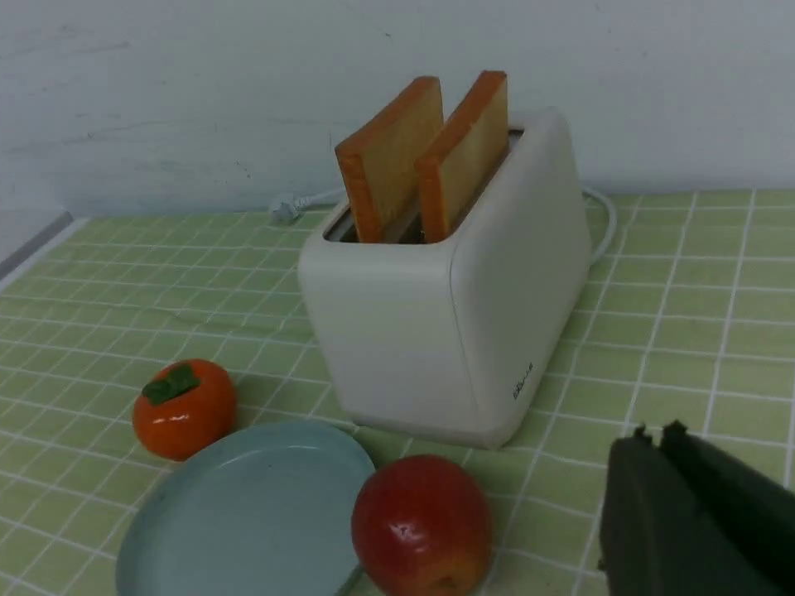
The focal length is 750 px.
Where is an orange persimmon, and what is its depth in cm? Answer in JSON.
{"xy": [185, 402], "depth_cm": 57.7}
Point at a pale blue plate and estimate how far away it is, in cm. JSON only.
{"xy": [237, 532], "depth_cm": 54.6}
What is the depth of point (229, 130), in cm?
97.3
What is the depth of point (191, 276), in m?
0.886
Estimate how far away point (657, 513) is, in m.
0.088
